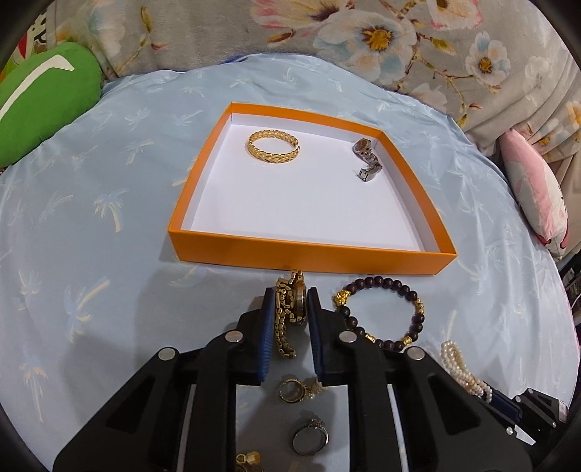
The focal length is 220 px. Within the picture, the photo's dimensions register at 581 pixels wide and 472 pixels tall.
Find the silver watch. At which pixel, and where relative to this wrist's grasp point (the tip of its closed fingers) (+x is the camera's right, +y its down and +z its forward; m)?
(368, 159), offset (0.095, -0.128, 0.120)

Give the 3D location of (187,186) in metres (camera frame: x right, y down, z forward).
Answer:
(-0.068, -0.033, 0.134)

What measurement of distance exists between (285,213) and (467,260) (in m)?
0.20

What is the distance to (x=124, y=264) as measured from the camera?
0.12 metres

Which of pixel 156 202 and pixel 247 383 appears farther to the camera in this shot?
pixel 156 202

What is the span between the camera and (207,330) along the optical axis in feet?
0.36

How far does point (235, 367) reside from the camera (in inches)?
2.58

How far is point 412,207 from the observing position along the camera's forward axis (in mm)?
204

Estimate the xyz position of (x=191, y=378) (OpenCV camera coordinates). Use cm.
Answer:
(-3.6, 5.2, 6.4)

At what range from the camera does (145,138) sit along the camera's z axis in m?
0.21

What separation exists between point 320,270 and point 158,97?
35.2 centimetres

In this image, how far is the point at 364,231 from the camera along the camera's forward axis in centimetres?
18.2

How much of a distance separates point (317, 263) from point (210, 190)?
10.7 centimetres

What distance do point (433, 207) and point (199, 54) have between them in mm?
499

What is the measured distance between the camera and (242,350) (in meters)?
0.07

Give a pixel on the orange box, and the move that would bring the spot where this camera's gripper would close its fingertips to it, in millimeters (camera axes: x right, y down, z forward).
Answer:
[308, 254], offset (10, -24, -3)

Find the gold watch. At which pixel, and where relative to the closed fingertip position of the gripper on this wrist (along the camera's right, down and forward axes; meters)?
[287,315], offset (-0.002, 0.009, -0.013)

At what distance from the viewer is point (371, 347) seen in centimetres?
7.0

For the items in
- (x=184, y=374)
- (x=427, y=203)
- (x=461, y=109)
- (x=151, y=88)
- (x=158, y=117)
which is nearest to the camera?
(x=184, y=374)

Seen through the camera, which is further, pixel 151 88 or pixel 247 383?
pixel 151 88

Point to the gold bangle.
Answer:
(273,145)
